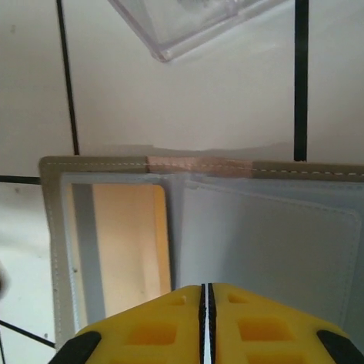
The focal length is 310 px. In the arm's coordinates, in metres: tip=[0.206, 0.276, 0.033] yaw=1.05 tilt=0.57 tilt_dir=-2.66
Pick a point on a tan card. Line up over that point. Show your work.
Tan card: at (128, 238)
Going straight down, the gripper lands at: (234, 272)
Error right in the picture: about -0.046 m
Error up in the picture: about 0.008 m
Picture right, in the arm's axes = (cos(yaw), sin(yaw)) = (cos(1.05), sin(1.05)) = (0.498, 0.867)
Picture up, in the arm's axes = (-sin(yaw), cos(yaw)) = (-0.867, 0.498)
Move = error right * picture right + error up * picture up = -0.046 * (0.498, 0.867) + 0.008 * (-0.867, 0.498) = (-0.030, -0.036) m
New position = tip + move = (0.206, 0.276) + (-0.030, -0.036) = (0.176, 0.240) m
Distance to move = sqrt((-0.030)^2 + (-0.036)^2) = 0.047 m
Lined up before moving (within 0.02 m)? 0.047 >= 0.02, so no
